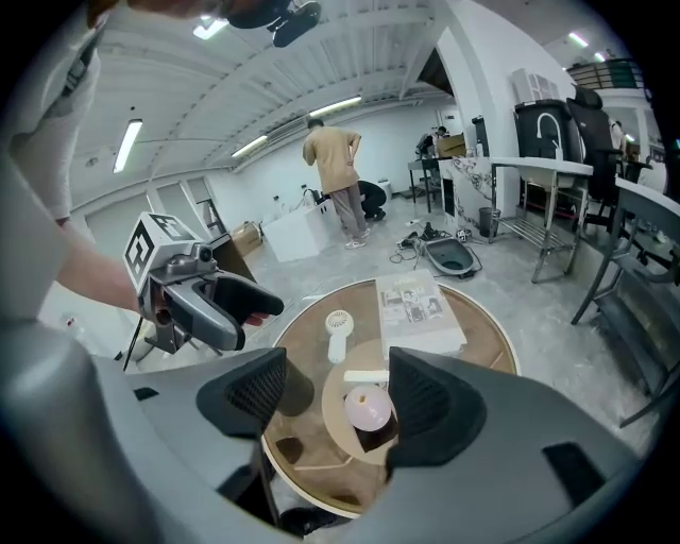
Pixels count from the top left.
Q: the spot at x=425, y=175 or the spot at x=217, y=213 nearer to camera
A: the spot at x=425, y=175
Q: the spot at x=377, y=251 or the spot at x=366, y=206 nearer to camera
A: the spot at x=377, y=251
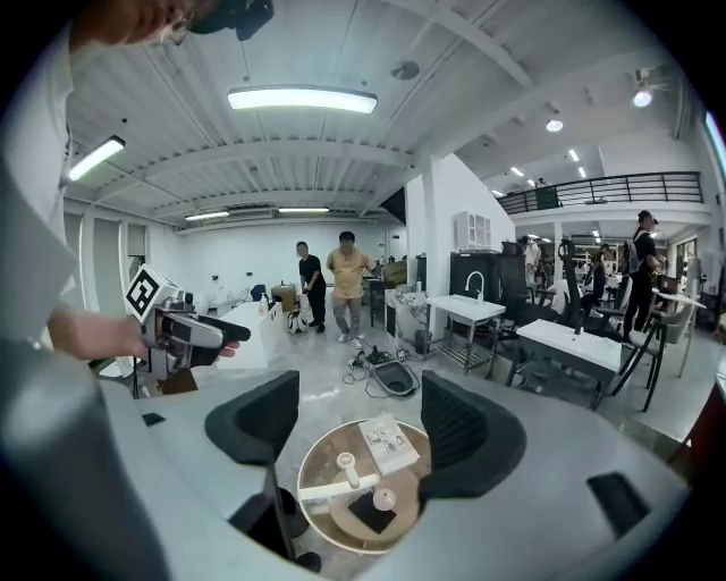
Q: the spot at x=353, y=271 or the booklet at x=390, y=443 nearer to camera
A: the booklet at x=390, y=443
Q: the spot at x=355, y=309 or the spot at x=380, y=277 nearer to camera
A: the spot at x=355, y=309
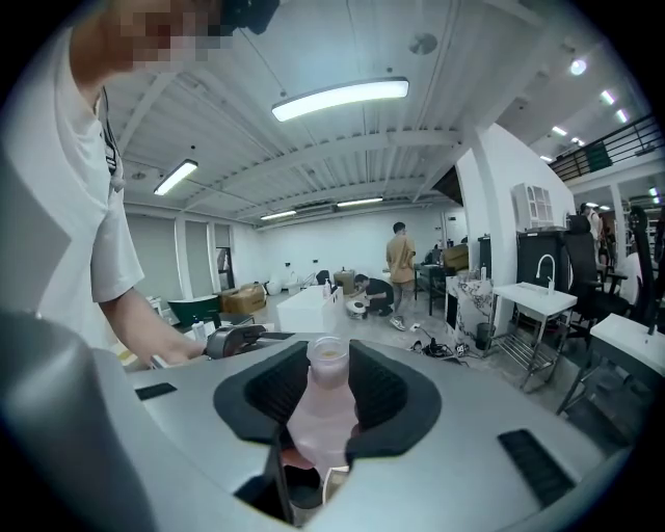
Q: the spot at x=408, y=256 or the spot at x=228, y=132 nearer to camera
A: the spot at x=228, y=132
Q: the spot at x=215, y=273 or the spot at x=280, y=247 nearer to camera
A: the spot at x=215, y=273
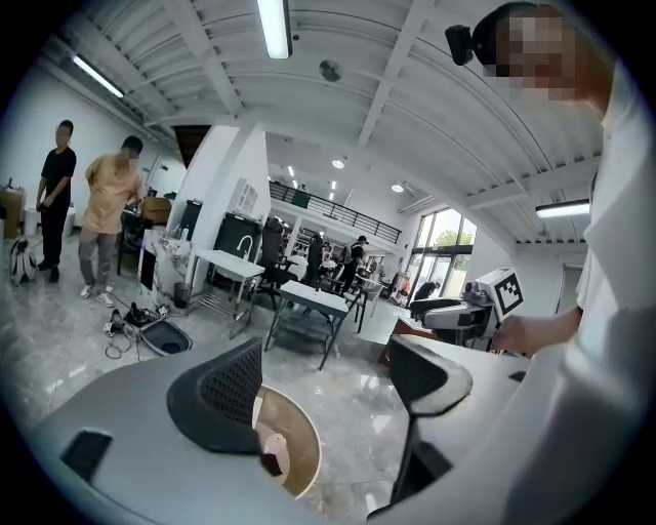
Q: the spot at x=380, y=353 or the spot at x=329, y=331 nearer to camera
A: the spot at x=329, y=331
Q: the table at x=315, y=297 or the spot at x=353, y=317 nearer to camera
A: the table at x=315, y=297
